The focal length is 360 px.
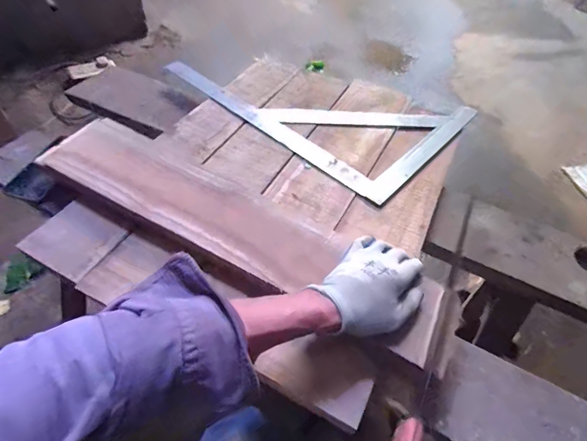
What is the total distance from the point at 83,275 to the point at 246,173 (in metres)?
0.293

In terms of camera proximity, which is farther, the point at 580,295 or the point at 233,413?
the point at 580,295

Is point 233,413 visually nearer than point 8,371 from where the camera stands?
No

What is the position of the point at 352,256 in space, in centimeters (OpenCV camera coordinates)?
(7.6, 4.7, 47.0)

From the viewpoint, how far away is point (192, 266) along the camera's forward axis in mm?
345

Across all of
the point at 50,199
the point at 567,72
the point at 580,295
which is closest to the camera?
the point at 580,295

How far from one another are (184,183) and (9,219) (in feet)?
2.724

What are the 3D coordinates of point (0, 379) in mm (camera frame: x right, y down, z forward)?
(-180, 98, 222)

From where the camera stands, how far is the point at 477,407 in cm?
44.9

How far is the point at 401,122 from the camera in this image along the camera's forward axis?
2.572ft

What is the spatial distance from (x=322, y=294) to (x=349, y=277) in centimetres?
4.6

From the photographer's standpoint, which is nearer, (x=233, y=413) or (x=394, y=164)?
(x=233, y=413)

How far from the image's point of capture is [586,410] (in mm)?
462

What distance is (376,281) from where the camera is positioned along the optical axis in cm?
42.1

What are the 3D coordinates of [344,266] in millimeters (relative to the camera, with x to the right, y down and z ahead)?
(64, 58, 457)

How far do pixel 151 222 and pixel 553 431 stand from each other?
1.939 feet

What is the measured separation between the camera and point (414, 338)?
0.425 m

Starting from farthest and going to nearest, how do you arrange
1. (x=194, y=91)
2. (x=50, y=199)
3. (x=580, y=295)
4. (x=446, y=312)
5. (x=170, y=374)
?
(x=194, y=91) → (x=50, y=199) → (x=580, y=295) → (x=446, y=312) → (x=170, y=374)

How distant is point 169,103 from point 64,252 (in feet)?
1.385

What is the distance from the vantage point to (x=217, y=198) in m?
0.549

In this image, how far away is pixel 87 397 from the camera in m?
0.239

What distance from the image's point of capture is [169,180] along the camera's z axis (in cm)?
56.4

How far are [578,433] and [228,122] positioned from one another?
0.727 metres
